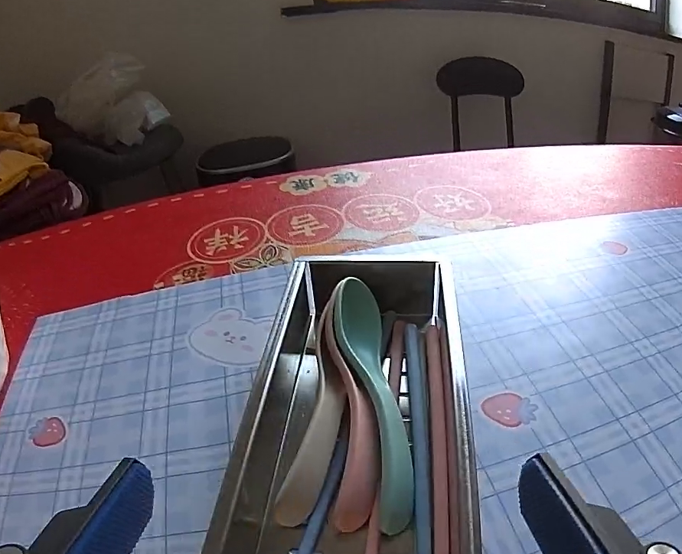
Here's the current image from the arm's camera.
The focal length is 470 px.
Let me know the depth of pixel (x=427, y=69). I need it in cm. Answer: 120.0cm.
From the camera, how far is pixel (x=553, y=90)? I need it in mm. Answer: 1306mm.
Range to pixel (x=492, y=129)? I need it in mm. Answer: 1292mm.
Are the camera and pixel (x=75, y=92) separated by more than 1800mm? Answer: Nope.
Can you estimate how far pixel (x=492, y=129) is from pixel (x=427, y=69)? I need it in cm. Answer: 26.4cm.
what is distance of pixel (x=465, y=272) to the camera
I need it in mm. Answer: 346mm.
